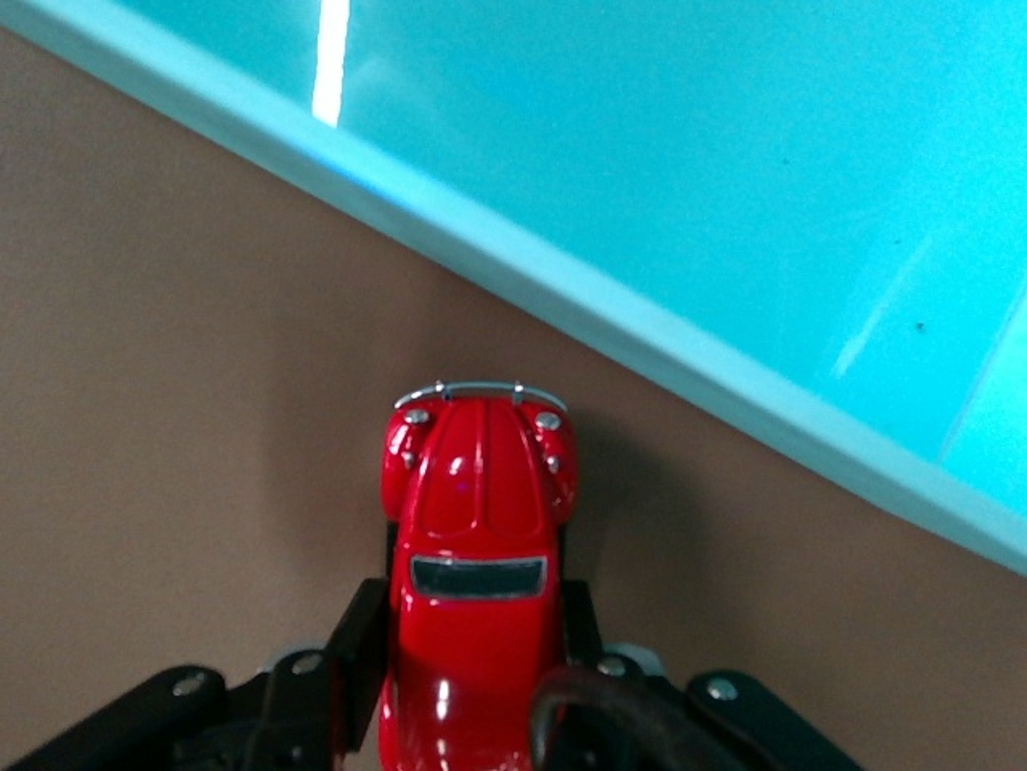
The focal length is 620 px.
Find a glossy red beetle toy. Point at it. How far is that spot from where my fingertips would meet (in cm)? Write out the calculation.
Where the fingertips would meet: pixel (476, 614), depth: about 16.4 cm
Glossy red beetle toy: pixel (478, 465), depth: about 13.6 cm
Forward = object depth - fingertip depth = 13.6 - 16.4 = -2.8 cm
Right of the fingertips: about 0.2 cm
Down from the fingertips: about -4.3 cm
Distance = sqrt(forward^2 + right^2 + down^2) = sqrt((-2.8)^2 + 0.2^2 + (-4.3)^2) = 5.1 cm
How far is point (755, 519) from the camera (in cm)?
16.9
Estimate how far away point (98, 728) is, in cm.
9.7
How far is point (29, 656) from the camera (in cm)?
15.0
